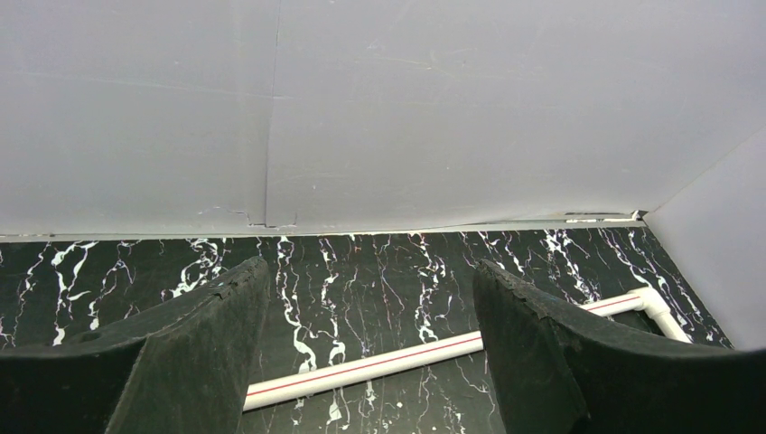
What is the separation between the fingertips and the red-striped white pipe at [283, 389]?
Answer:
0.344 m
